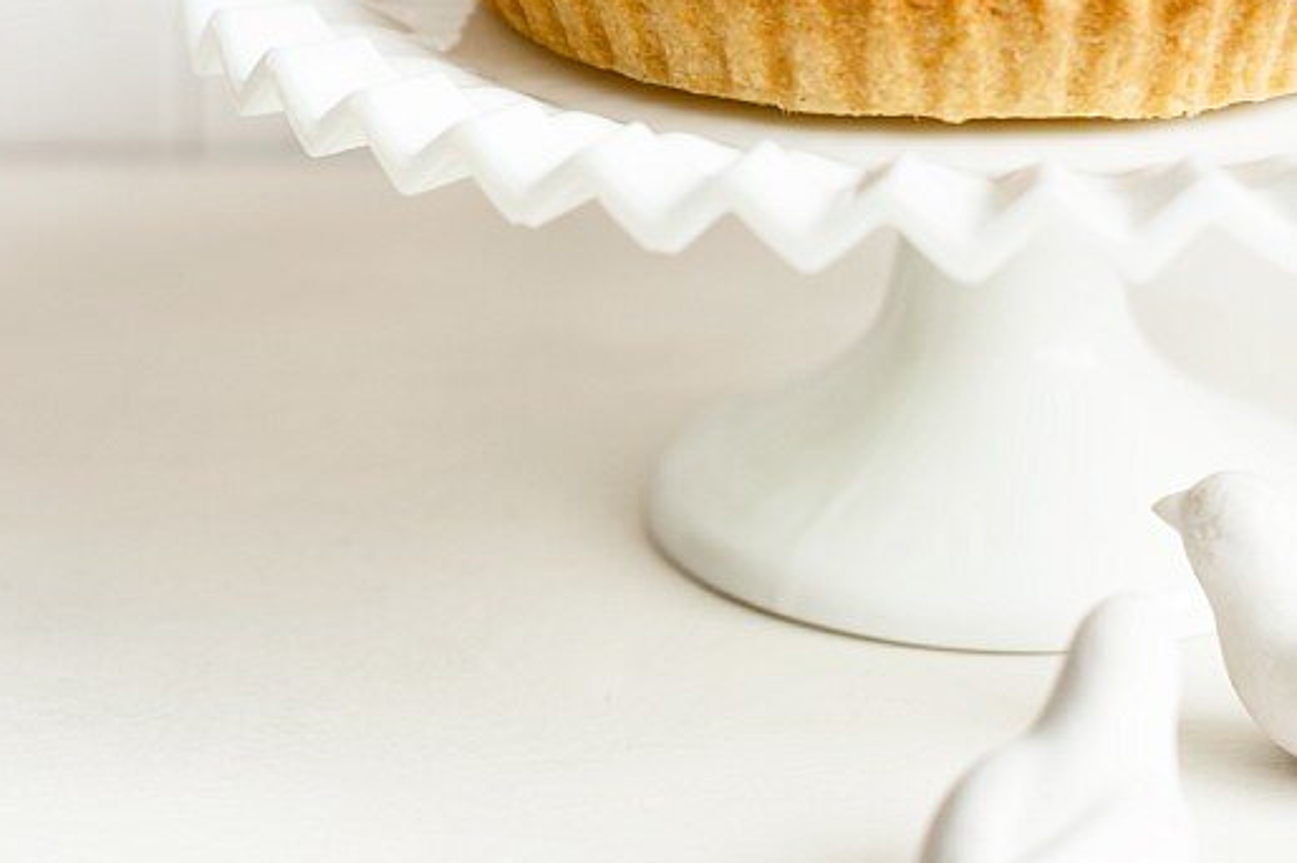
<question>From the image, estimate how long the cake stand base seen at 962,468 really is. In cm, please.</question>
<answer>around 12.8 cm</answer>
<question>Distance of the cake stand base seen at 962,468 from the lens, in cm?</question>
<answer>around 87.8 cm</answer>
